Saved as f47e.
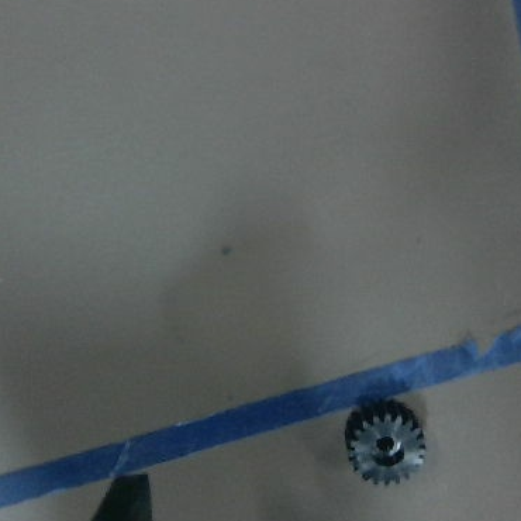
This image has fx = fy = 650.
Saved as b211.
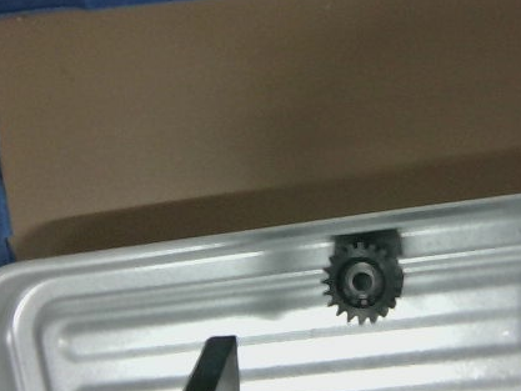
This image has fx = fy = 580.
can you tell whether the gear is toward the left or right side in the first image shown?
Right.
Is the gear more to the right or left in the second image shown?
Right.
